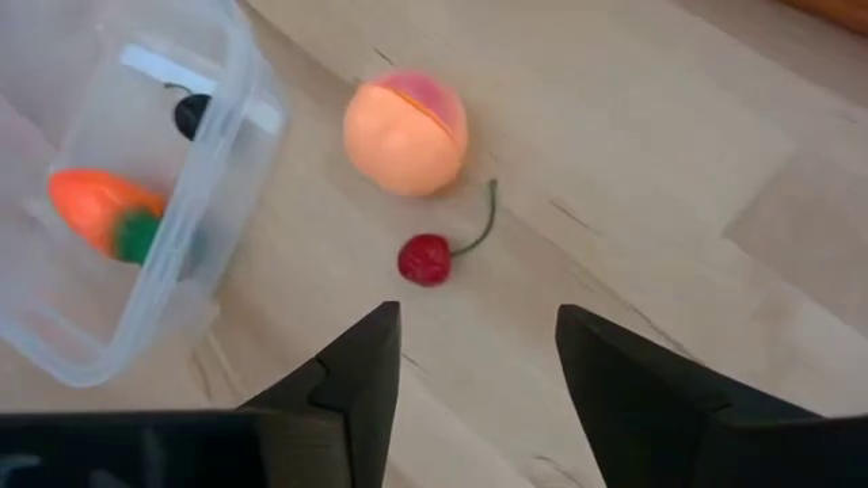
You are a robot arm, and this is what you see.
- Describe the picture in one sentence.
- Black gripper fingers reach over a light wooden surface holding a toy peach, a red cherry with a stem, and a clear plastic container with a couple of toy items inside.
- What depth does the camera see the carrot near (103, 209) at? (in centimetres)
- Seen from the camera, the carrot near (103, 209) lies at a depth of 20.8 centimeters.
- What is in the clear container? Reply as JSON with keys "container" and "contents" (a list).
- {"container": "clear plastic container", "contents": ["orange carrot-like toy with a green end", "small dark fruit with a stem"]}
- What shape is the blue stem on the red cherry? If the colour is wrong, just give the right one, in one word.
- Green
